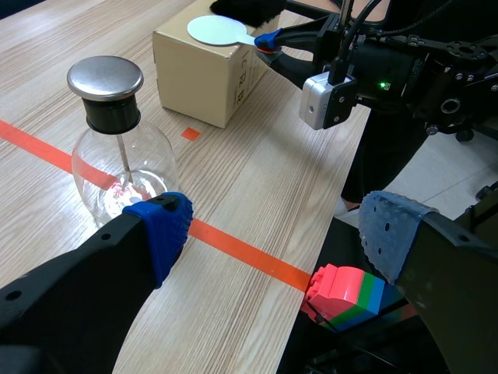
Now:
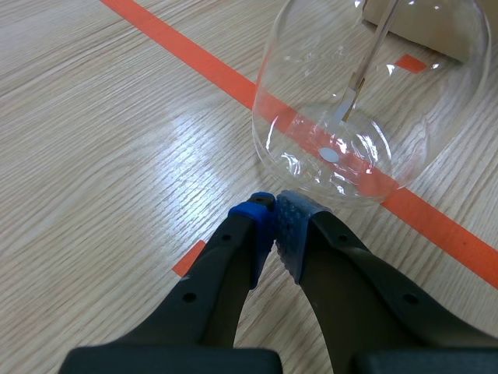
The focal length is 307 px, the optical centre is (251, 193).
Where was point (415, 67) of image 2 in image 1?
[191, 136]
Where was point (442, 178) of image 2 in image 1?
[199, 200]
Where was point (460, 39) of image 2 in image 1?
[211, 117]
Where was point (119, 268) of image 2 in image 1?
hidden
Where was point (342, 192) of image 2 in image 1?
hidden
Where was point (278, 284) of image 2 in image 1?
hidden
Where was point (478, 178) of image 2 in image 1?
[219, 196]
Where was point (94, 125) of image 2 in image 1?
out of view
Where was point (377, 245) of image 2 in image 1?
hidden
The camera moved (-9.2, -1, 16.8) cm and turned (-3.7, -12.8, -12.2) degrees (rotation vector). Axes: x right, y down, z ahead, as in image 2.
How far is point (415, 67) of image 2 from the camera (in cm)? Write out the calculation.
In image 1: (191, 136)
Lens distortion: small
Without the rotation = (191, 136) rotated by (3.7, 12.8, 12.2) degrees = (275, 112)
Disparity in x = 275 - 415 = -140 px
Pixels from centre = 275 - 251 = 24 px
Depth = (focal length * move right - pixels from centre * move ahead) / disparity = (307 * (-9.2) - 24 * 16.8) / (-140) = (-2824.4 - 403.2) / (-140) = -3227.6 / (-140) = 23.1 cm
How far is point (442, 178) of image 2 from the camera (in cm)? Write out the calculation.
In image 1: (199, 200)
Lens distortion: small
Without the rotation = (199, 200) rotated by (3.7, 12.8, 12.2) degrees = (269, 176)
Disparity in x = 269 - 442 = -173 px
Pixels from centre = 269 - 251 = 18 px
Depth = (focal length * move right - pixels from centre * move ahead) / disparity = (307 * (-9.2) - 18 * 16.8) / (-173) = (-2824.4 - 302.4) / (-173) = -3126.8 / (-173) = 18.1 cm
